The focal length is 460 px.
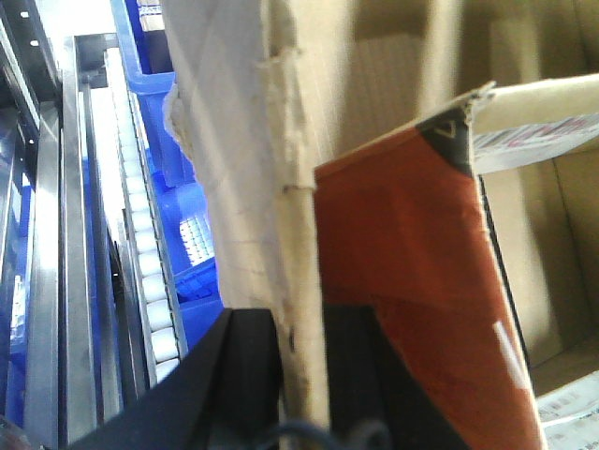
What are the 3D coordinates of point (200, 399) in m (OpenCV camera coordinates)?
(-0.014, 0.030, 0.071)

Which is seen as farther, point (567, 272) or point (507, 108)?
point (567, 272)

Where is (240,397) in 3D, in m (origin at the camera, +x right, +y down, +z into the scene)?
(-0.008, 0.033, 0.078)

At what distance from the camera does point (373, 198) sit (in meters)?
0.139

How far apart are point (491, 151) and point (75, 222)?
0.446m

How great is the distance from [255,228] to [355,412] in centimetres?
5.1

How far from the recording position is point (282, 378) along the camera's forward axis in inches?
3.52

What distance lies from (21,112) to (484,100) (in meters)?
0.798

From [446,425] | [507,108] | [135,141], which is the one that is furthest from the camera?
[135,141]

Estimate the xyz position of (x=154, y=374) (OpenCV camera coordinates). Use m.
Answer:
(-0.131, 0.166, 0.451)

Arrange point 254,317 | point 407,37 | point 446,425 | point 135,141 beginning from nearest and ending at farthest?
point 446,425 → point 254,317 → point 407,37 → point 135,141

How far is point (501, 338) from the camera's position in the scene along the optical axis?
12.0cm

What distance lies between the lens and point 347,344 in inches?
3.29

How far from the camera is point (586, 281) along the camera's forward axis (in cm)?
33.4

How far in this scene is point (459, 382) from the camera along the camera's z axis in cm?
14.0

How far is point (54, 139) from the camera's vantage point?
2.143ft

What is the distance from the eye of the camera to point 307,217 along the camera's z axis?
0.259 ft

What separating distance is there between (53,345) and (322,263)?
0.354 metres

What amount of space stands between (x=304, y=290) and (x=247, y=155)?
0.038 m

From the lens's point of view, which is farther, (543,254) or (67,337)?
(67,337)

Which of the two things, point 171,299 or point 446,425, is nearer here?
point 446,425

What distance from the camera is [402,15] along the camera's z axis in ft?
0.984
